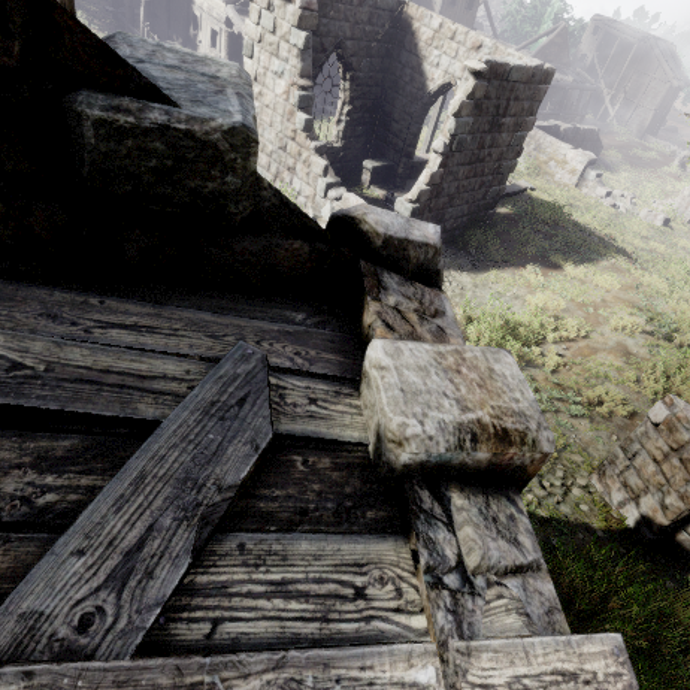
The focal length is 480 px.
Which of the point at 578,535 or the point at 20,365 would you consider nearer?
the point at 20,365

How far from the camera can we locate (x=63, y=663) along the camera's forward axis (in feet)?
3.86

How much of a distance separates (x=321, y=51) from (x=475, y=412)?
16.1m

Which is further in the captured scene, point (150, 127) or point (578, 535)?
point (578, 535)

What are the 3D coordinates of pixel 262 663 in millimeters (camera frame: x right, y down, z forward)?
(-228, 884, 1264)

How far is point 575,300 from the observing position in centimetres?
1257

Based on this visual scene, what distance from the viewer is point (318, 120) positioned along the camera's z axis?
2629 cm

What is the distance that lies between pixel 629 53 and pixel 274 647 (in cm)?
7544

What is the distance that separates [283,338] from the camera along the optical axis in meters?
2.46

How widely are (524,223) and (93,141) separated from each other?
55.7 feet

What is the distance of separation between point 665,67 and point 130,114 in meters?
72.6

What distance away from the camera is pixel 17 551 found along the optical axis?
58.0 inches

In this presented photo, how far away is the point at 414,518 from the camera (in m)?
1.68

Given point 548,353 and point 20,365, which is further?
point 548,353

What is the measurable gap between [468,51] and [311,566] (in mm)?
17297

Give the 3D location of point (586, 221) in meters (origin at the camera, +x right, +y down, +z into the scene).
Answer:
(10.22, -5.13, 19.85)

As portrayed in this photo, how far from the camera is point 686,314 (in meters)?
11.6

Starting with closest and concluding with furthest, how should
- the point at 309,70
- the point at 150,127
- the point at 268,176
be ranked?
the point at 150,127, the point at 309,70, the point at 268,176

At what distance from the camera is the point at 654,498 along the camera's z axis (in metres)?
5.93

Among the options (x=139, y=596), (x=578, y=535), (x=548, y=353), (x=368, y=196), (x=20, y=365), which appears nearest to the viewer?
(x=139, y=596)

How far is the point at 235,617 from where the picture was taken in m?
1.41

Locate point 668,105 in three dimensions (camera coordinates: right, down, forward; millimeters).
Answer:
(40282, -29515, 58943)

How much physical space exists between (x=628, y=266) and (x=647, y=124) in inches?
2238
